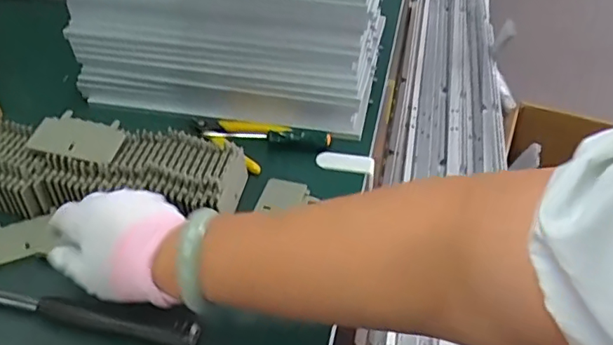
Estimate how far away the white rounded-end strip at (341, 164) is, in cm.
59.9
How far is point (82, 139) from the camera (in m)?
0.54
